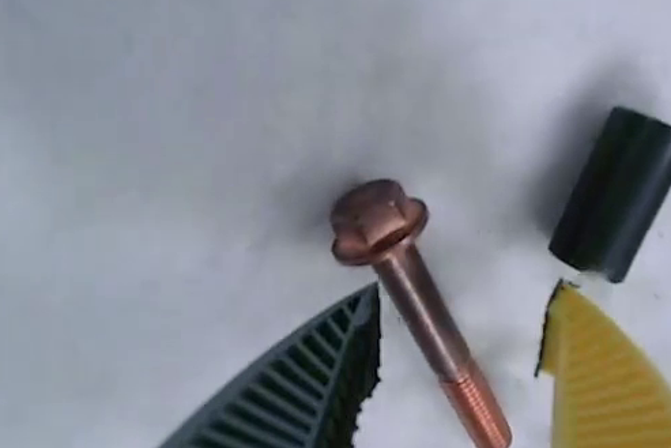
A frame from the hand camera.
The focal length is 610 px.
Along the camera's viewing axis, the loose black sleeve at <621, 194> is 13.3cm out.
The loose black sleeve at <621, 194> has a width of 1.9cm.
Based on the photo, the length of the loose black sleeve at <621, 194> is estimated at 3.6cm.
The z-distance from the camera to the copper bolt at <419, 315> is 13.4cm.
